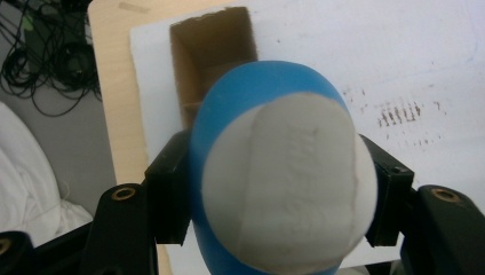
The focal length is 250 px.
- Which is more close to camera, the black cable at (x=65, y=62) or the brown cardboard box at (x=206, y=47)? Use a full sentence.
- Weighing the black cable at (x=65, y=62) against the brown cardboard box at (x=206, y=47) for camera distance, the nearer is the brown cardboard box.
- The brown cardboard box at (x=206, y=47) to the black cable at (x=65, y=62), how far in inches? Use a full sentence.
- In the real scene, the brown cardboard box at (x=206, y=47) and the black cable at (x=65, y=62) are separated by 46.0in, point to point.
